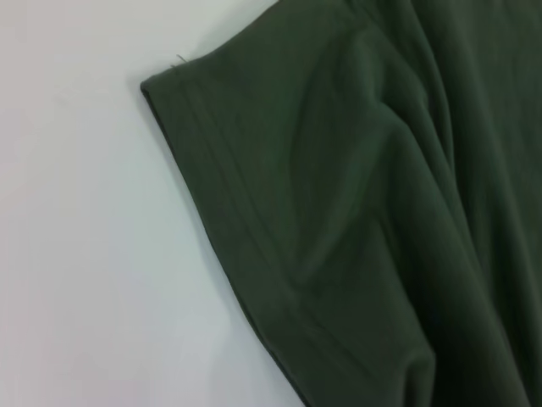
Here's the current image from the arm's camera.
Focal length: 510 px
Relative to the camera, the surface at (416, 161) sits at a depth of 203 mm.
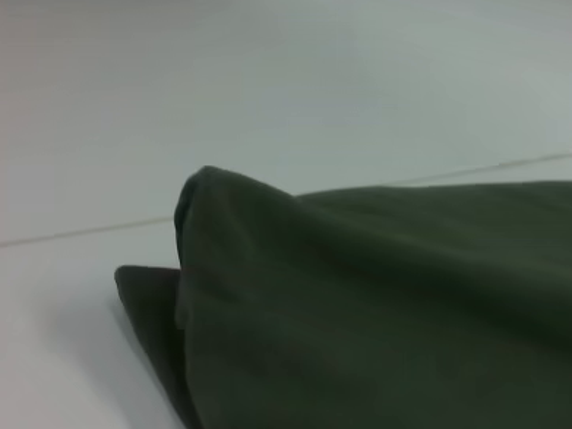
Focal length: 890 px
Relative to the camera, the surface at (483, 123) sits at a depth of 570 mm.
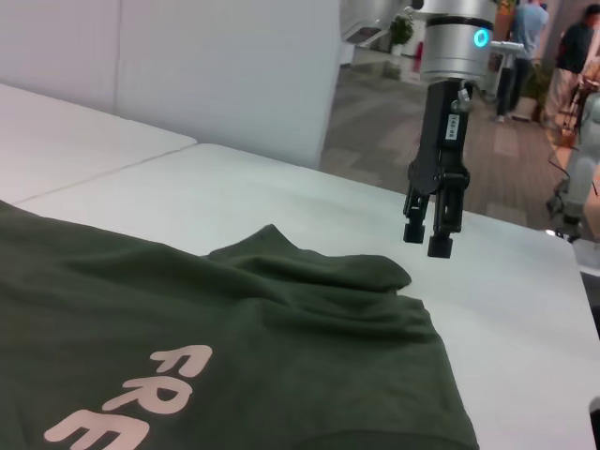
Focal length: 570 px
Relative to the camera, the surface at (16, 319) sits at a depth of 419 mm.
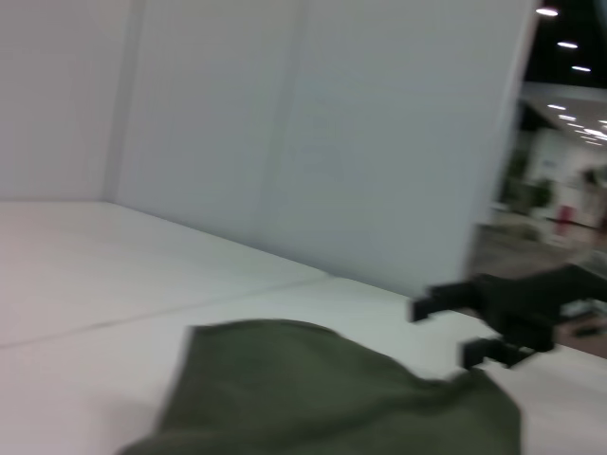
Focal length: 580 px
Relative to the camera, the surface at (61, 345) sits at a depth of 511 mm.
